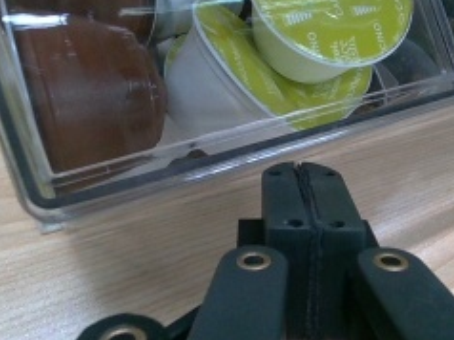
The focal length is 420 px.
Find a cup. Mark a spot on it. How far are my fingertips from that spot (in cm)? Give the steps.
Where the fingertips would meet: at (289, 186), depth: about 10.8 cm
Cup: at (330, 20), depth: about 12.1 cm
Forward = object depth - fingertip depth = 12.1 - 10.8 = 1.3 cm
Right of the fingertips: about 1.3 cm
Down from the fingertips: about -4.9 cm
Straight-line distance = sqrt(forward^2 + right^2 + down^2) = sqrt(1.3^2 + 1.3^2 + (-4.9)^2) = 5.2 cm
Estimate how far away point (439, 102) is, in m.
0.132
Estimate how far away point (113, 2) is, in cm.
12.1
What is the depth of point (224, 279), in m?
0.073
